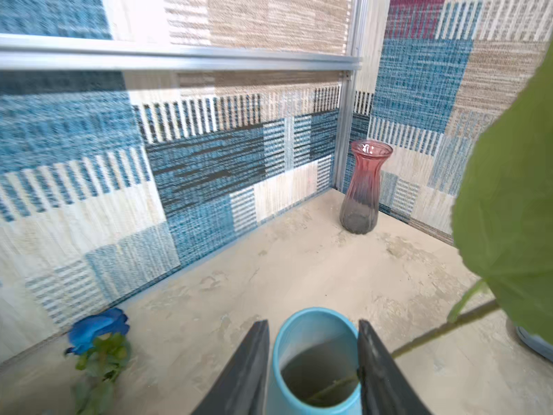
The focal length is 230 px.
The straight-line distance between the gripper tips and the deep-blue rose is three hundred ninety-five millimetres.
